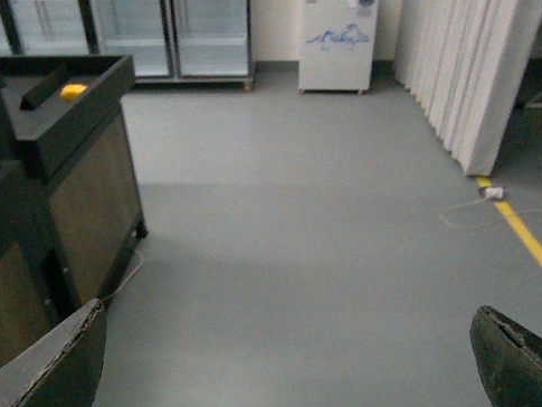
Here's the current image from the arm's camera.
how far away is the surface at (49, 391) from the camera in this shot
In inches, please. 2.9 inches
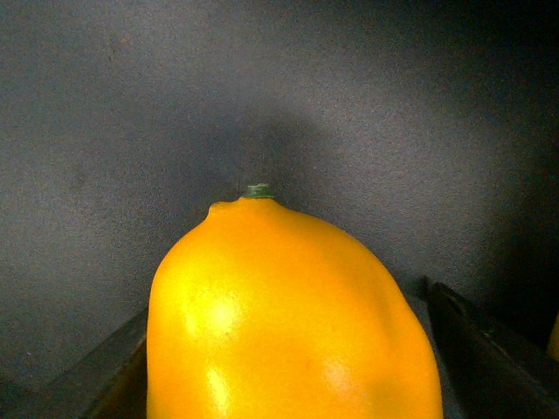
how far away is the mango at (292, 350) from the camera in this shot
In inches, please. 2.3 inches
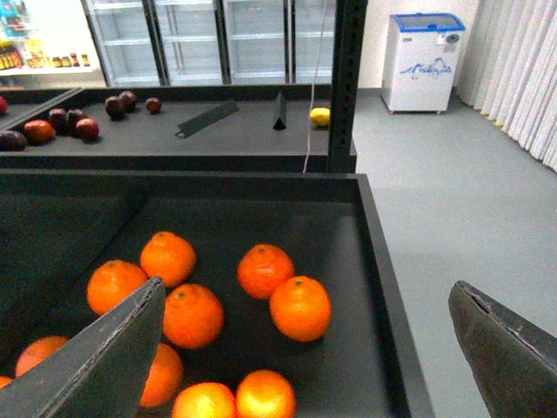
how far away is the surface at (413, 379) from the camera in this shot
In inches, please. 16.7 inches
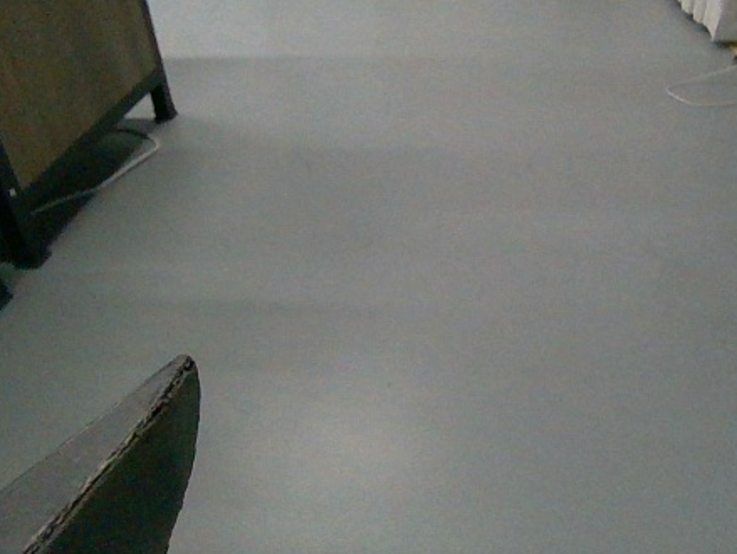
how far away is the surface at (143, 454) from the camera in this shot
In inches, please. 3.3 inches
